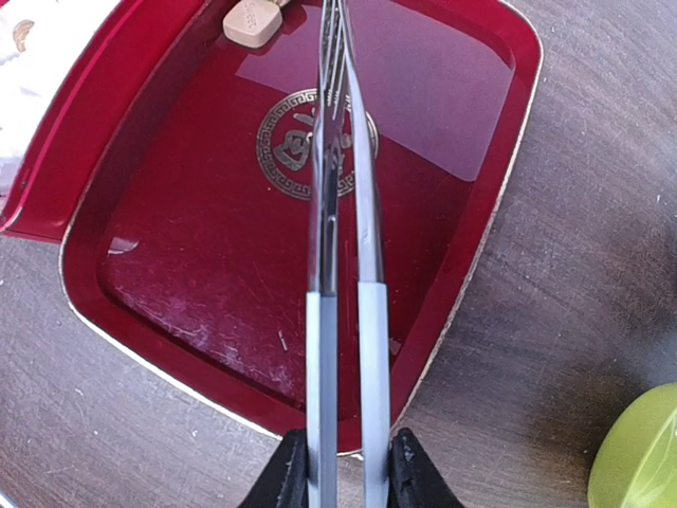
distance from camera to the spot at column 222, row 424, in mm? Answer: 146 millimetres
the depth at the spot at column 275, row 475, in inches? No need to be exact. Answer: 3 inches
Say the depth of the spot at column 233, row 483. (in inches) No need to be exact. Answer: 6 inches
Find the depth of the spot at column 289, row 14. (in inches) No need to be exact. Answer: 6 inches
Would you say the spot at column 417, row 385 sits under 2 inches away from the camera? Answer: No
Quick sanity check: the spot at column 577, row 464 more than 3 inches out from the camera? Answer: Yes
